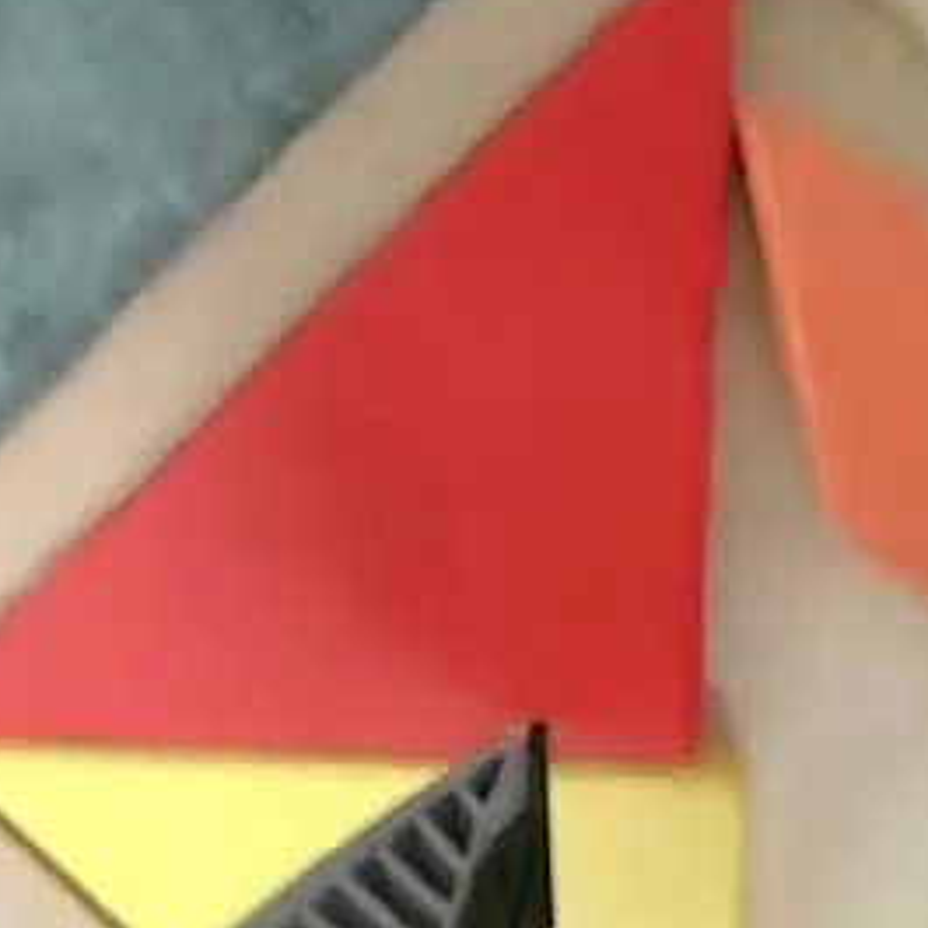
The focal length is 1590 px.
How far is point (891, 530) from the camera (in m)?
0.117
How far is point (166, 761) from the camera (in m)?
0.130
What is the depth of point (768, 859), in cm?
13.3
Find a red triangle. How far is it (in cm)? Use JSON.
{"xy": [428, 541], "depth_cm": 12.3}
